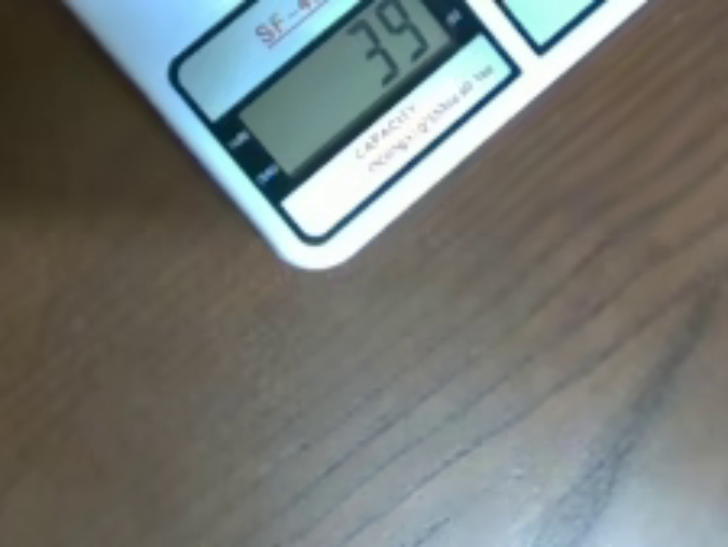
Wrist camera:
**Can you estimate how wide the display at (370, 59) actually is? Answer in metres.**
0.020

**Please tell me how long the display at (370, 59) is. Answer in metres.**
0.052

